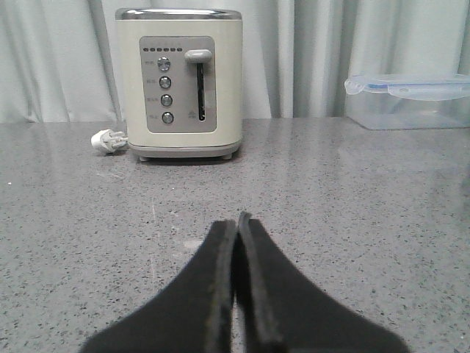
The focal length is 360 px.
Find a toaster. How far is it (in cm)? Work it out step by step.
Pixel: (180, 81)
Edge pixels: (123, 85), (241, 82)
Size in pixels = √((241 − 123)² + (85 − 82)²) = 118 px
Real size ≈ 13.8 cm
Depth = focal length × real size / size in pixels = 360 × 13.8 / 118 = 42.1 cm
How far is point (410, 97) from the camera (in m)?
0.576
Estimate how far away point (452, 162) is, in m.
0.458
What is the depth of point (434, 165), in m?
0.448
